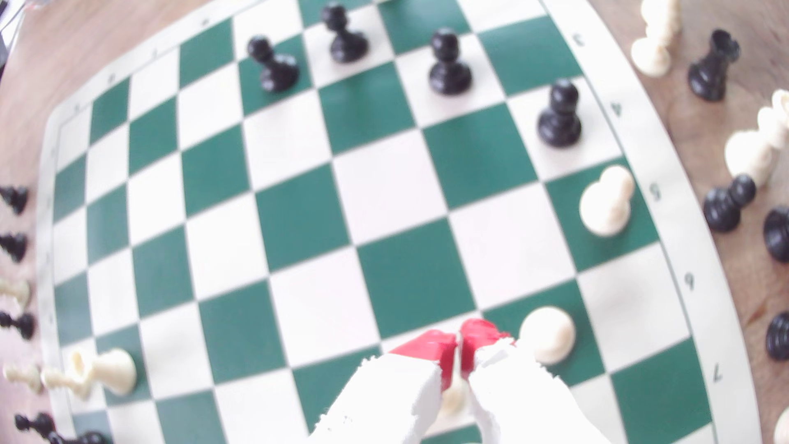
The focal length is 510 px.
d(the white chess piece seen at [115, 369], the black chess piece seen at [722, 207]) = 25.9 centimetres
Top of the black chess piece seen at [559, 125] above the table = 3.0 centimetres
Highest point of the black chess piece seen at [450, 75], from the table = 3.2 centimetres
